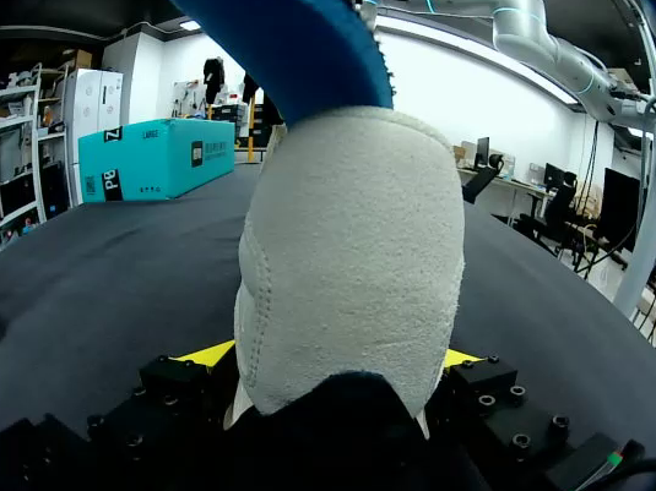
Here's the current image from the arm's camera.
- Can you tell if pixel (183, 317) is more than 30 cm away from the camera? Yes or no?
- no
- Roughly how far is pixel (198, 311) from pixel (183, 317) in the actual scene?
- about 1.2 cm
- Looking at this photo, is pixel (198, 311) farther from the camera than pixel (183, 189)? Yes or no?
- no
- depth of pixel (234, 119)
- about 253.9 cm
- Give an estimate of the distance between pixel (118, 281) and pixel (183, 189).
- about 33.6 cm
- Compute the depth of pixel (288, 271) in camera coordinates.
- about 6.0 cm
- So how far away from us is pixel (213, 303) in this picture?
- about 17.4 cm
